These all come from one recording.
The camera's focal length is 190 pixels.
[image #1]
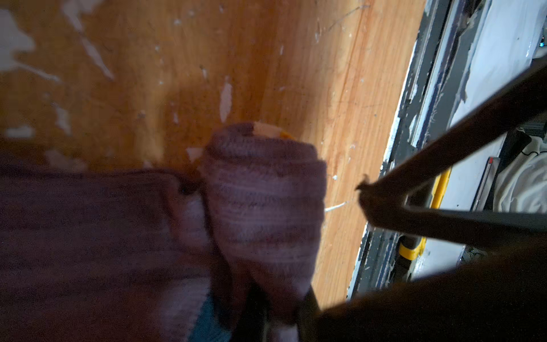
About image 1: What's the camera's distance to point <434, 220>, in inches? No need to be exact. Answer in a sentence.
Its depth is about 3 inches.

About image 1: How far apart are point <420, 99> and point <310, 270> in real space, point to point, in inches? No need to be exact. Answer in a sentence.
It comes to 7 inches.

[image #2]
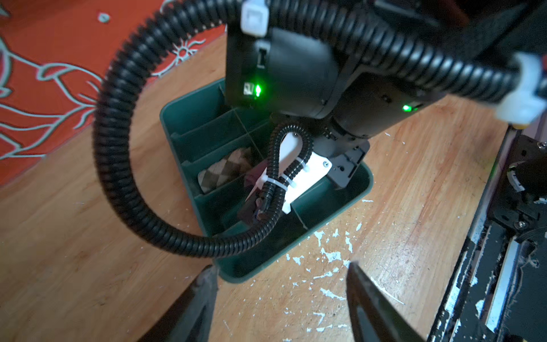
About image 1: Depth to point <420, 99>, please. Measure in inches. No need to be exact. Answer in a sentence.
That's 7 inches.

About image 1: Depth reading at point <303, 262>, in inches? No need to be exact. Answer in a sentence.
The depth is 3 inches.

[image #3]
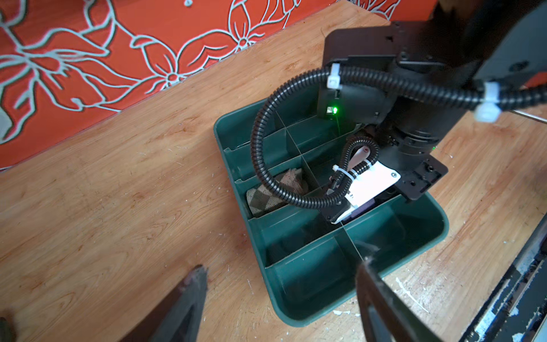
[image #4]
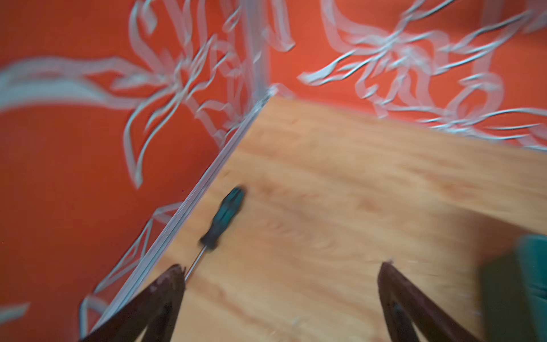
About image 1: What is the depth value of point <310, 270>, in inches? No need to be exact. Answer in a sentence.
I'd say 3 inches.

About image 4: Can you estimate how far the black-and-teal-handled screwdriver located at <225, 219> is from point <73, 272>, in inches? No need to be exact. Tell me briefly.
Best guess: 8 inches.

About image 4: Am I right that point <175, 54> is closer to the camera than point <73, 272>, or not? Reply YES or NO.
NO

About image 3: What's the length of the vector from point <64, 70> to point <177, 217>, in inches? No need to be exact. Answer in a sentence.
It comes to 15 inches.

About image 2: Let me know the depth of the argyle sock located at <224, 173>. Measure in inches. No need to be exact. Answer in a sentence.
It's about 12 inches away.

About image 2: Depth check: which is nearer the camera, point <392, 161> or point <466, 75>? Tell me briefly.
Point <466, 75>.

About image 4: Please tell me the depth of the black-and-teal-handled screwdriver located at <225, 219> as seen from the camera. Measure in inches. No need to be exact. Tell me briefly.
Maybe 12 inches.

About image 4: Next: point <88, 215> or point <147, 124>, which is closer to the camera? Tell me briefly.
Should be point <88, 215>.

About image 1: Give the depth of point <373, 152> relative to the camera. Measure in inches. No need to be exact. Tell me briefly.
Estimated at 6 inches.

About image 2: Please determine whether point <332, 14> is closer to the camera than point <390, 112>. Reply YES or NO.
YES

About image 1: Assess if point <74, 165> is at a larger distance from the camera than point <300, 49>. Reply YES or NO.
NO

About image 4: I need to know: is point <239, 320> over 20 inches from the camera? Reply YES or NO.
NO

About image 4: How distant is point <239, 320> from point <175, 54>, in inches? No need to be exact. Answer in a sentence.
That's roughly 15 inches.

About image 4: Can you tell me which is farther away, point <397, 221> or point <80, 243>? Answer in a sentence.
Point <397, 221> is farther.

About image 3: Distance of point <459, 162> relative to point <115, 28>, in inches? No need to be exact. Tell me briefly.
Estimated: 29 inches.

